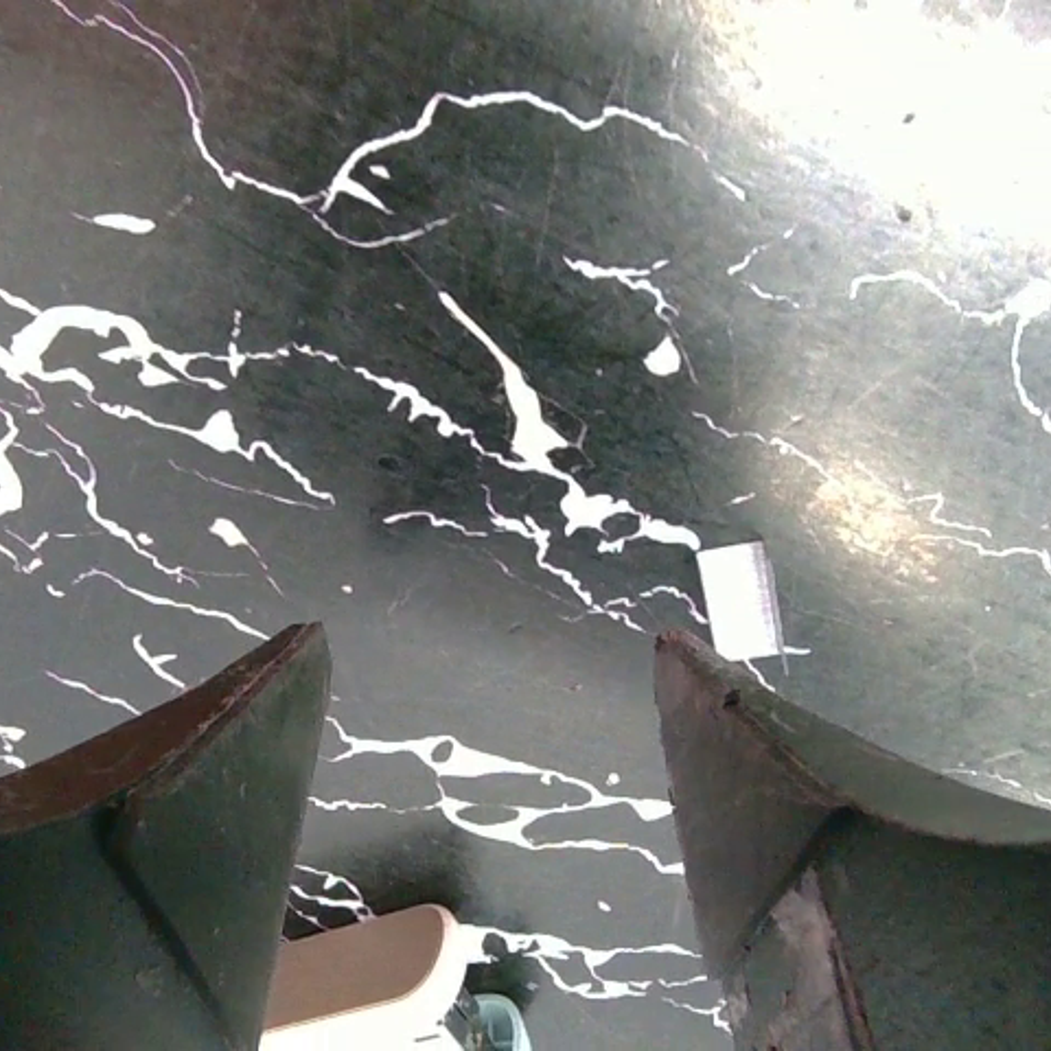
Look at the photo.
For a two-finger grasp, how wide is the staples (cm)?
1.3 centimeters
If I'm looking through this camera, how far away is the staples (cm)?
16.3 centimeters
